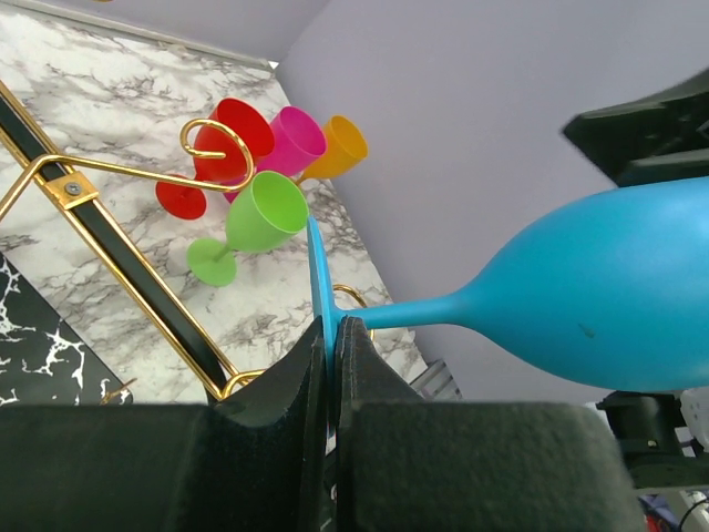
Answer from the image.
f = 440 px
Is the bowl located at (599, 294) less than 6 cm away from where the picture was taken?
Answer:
nope
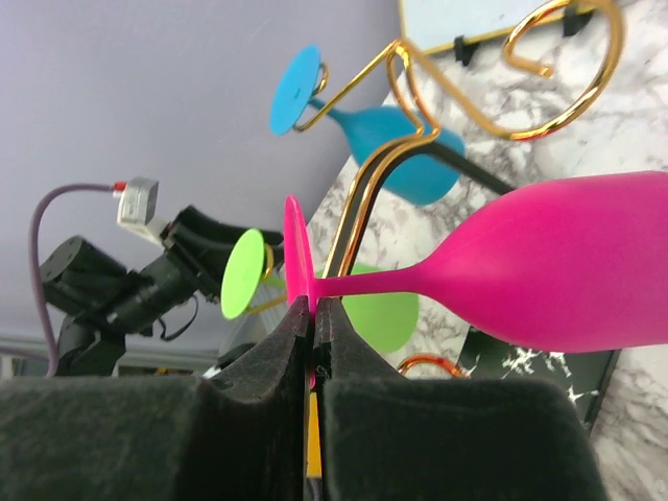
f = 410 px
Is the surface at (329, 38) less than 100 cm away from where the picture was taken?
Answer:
yep
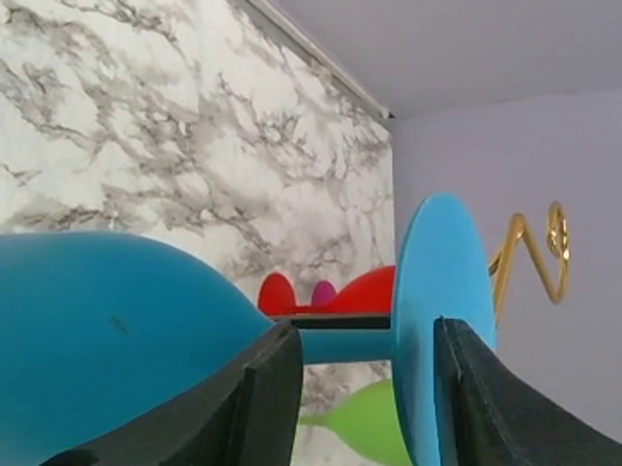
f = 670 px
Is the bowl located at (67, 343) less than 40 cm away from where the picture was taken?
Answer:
yep
